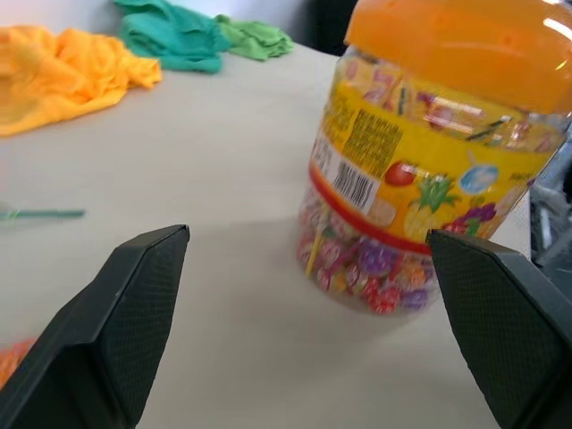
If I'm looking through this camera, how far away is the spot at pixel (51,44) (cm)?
Looks like 44.0 centimetres.
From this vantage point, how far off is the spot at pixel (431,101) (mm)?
161 millimetres, roughly.
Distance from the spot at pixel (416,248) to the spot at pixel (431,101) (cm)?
8.3 centimetres
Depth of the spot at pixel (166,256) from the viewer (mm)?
Roughly 83 millimetres from the viewpoint.
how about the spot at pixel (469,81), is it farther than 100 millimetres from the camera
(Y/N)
Y
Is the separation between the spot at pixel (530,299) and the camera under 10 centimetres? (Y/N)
Y
